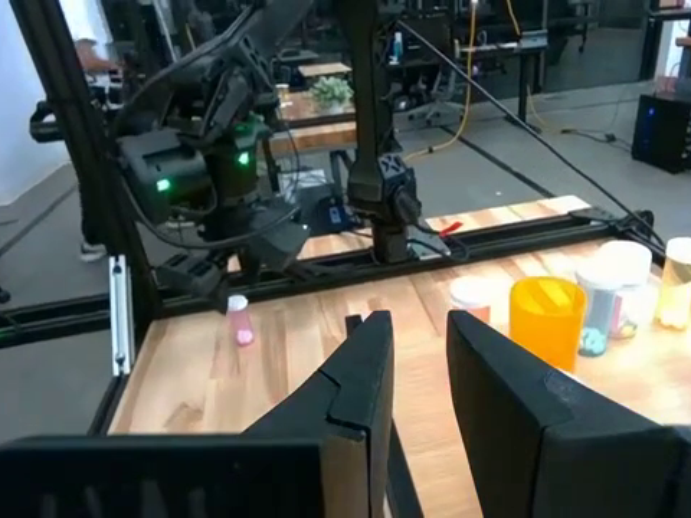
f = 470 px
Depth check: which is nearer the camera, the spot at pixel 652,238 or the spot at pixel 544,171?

the spot at pixel 652,238

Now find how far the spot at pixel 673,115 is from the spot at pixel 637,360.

~3583 mm

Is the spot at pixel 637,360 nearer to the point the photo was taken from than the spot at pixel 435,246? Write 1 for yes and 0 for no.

1

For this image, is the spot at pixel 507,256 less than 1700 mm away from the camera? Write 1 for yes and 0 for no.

1

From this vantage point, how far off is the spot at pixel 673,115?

~3019 mm

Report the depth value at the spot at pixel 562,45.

~4733 mm

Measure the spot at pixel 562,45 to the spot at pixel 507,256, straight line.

~5036 mm

